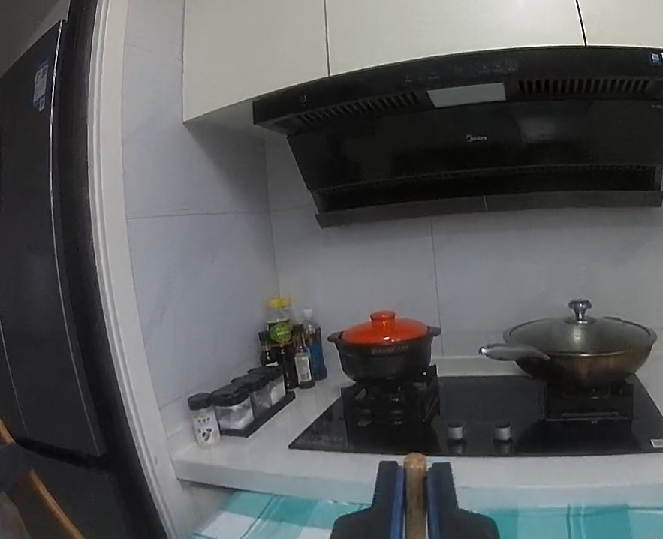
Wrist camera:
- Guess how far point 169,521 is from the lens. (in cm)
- 82.9 cm
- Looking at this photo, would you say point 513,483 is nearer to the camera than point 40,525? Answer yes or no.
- yes
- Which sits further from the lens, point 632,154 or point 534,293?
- point 534,293
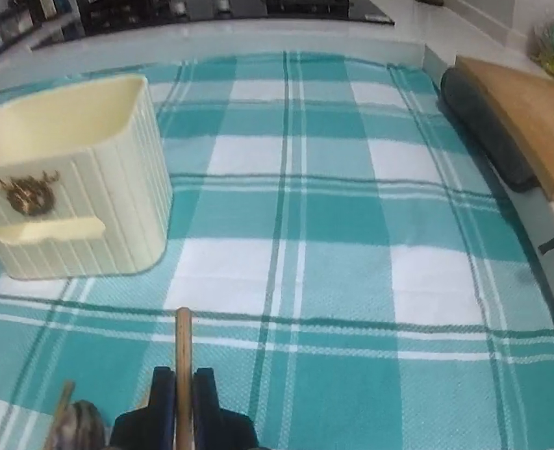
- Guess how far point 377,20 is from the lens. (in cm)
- 67.1 cm
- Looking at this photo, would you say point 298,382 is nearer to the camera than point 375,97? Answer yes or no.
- yes
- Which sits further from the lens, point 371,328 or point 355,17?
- point 355,17
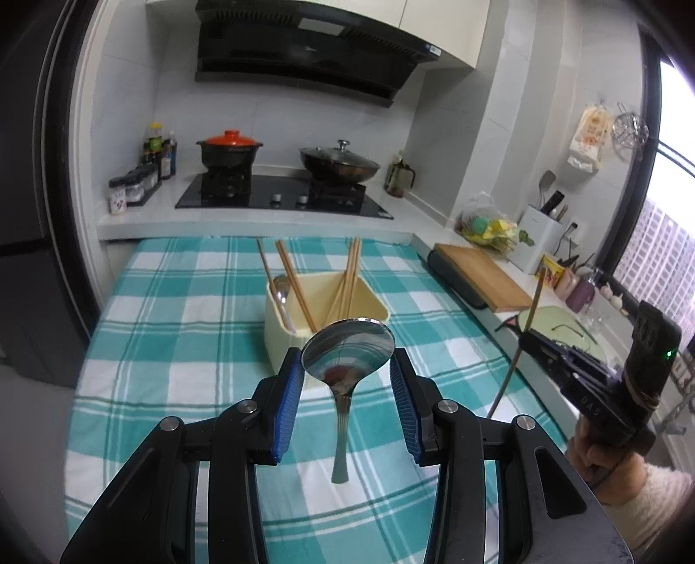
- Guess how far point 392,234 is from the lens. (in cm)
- 85.6 cm
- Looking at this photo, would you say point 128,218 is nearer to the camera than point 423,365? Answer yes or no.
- no
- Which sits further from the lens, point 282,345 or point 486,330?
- point 486,330
